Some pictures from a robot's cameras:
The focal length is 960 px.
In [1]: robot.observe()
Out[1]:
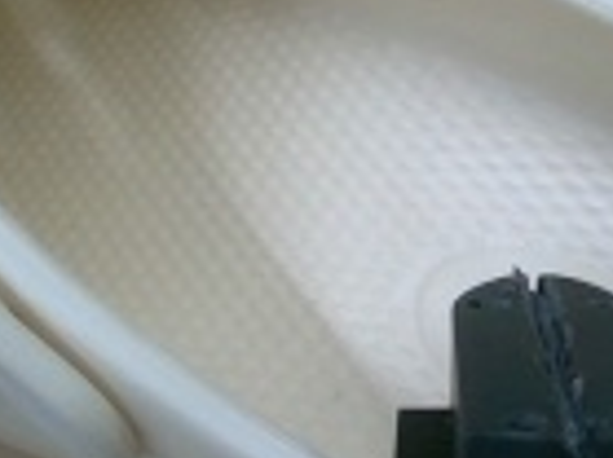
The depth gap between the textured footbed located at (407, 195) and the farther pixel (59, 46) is 0.039 metres.
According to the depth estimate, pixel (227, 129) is 0.191 metres from the camera.
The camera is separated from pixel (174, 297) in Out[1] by 0.176 metres.
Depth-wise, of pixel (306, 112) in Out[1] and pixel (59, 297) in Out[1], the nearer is pixel (59, 297) in Out[1].
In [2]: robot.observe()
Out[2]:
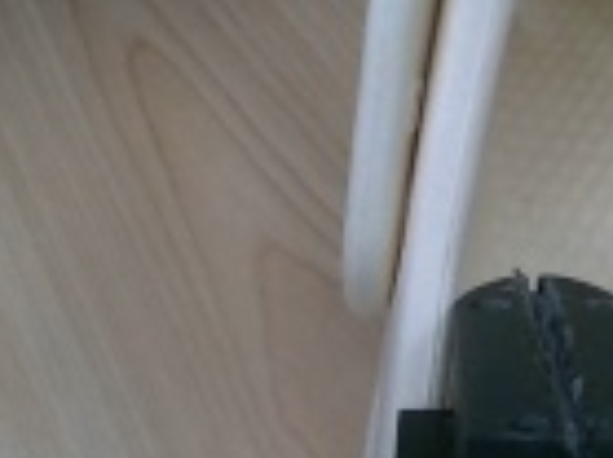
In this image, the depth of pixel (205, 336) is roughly 0.168 metres.
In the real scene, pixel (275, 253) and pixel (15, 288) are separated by 0.050 metres, point to point.
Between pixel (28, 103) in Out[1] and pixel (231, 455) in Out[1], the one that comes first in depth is pixel (231, 455) in Out[1].
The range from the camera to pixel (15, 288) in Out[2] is 0.185 metres.
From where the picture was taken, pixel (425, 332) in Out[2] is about 0.137 metres away.
